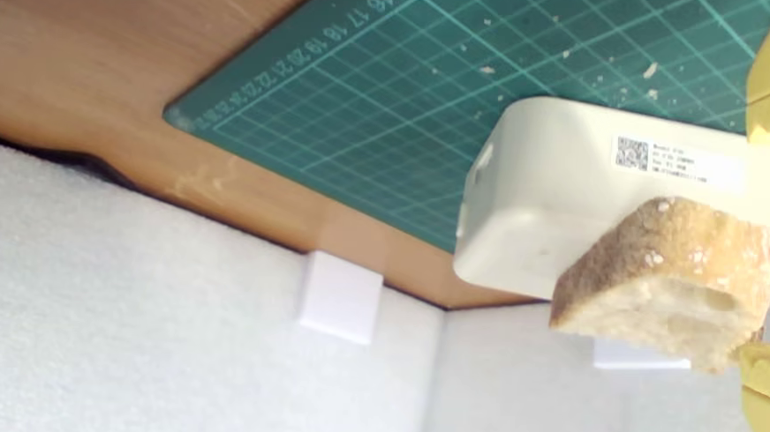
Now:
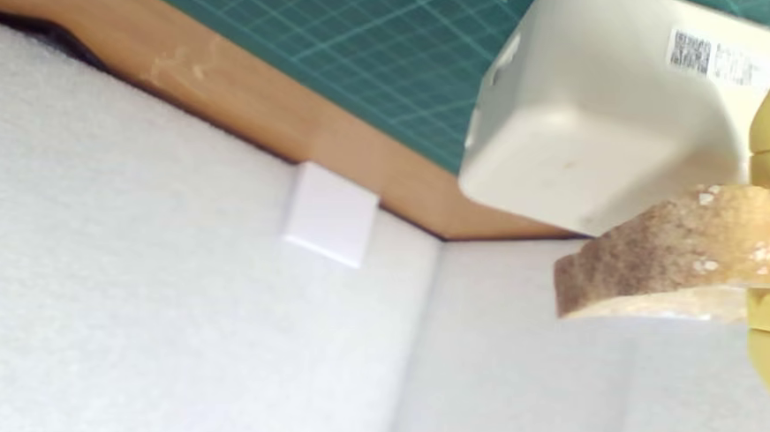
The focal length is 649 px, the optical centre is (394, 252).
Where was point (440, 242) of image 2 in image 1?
[442, 312]
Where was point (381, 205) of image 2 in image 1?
[386, 284]
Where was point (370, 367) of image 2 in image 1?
out of view
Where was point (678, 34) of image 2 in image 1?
[620, 139]
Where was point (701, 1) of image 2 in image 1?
[636, 110]
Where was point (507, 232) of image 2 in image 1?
[503, 299]
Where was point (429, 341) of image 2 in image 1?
[441, 408]
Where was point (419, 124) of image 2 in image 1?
[414, 214]
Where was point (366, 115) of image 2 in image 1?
[367, 210]
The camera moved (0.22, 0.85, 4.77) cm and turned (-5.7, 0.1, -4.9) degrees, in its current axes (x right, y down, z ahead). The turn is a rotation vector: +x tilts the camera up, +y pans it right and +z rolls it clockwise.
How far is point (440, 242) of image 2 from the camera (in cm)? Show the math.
Same point in image 1: (442, 312)
Lens distortion: small
Without the rotation = (442, 312) rotated by (5.7, -0.1, 4.9) degrees = (438, 251)
Shift in y = 251 - 242 = 9 px, too small to triangulate
Estimated depth ≈ 65.7 cm
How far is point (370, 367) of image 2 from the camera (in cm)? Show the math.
Same point in image 1: out of view, so can't triangulate
Estimated depth ≈ 59.7 cm
